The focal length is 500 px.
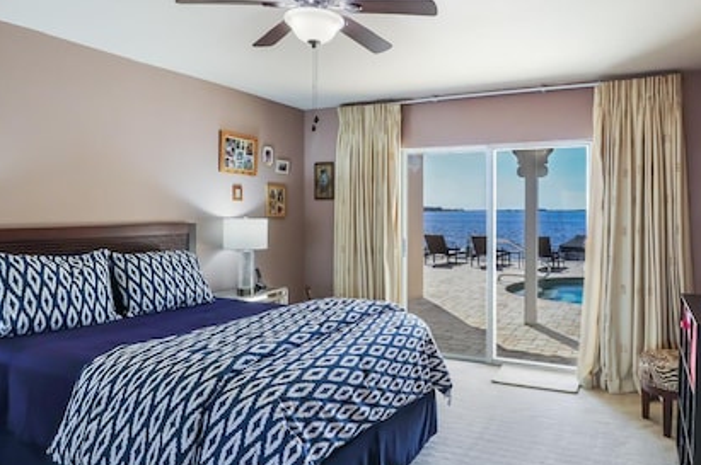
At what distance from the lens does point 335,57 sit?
12.4 ft

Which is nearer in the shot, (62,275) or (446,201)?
(62,275)

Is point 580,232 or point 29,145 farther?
point 580,232

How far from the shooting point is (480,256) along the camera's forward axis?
487 centimetres

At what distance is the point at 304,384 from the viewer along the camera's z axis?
2.09m

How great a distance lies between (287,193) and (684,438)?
167 inches

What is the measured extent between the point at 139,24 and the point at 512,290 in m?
3.78

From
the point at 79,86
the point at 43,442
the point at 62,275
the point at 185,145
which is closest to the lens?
the point at 43,442

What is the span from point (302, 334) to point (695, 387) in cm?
187

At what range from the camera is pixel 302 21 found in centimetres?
238

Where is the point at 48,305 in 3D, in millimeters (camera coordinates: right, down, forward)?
(-1636, 402, 3055)

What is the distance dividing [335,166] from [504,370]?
8.97 feet

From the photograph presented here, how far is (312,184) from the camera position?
18.8 ft

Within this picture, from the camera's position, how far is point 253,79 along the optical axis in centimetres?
449

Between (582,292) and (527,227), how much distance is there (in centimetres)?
81

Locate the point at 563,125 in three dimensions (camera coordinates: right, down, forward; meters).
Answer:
(1.92, -0.97, 4.27)

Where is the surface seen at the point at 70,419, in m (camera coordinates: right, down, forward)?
(-1.15, 0.78, 2.31)

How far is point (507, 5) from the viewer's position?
2.68m

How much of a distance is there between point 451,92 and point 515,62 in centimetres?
107

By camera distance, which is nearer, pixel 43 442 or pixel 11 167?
pixel 43 442

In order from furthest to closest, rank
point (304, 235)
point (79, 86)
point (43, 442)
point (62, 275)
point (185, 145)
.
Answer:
1. point (304, 235)
2. point (185, 145)
3. point (79, 86)
4. point (62, 275)
5. point (43, 442)

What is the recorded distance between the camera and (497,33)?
3.10 m

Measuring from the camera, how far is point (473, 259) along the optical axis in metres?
4.98
